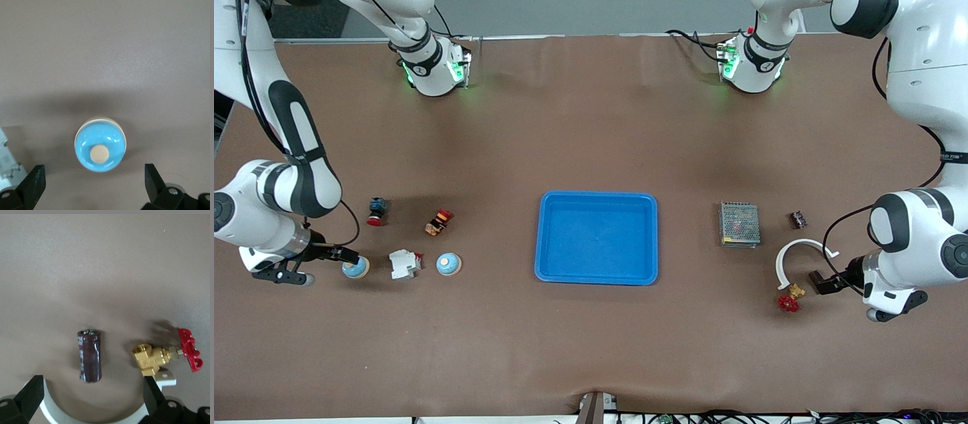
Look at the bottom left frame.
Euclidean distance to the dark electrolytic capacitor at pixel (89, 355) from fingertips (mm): 44
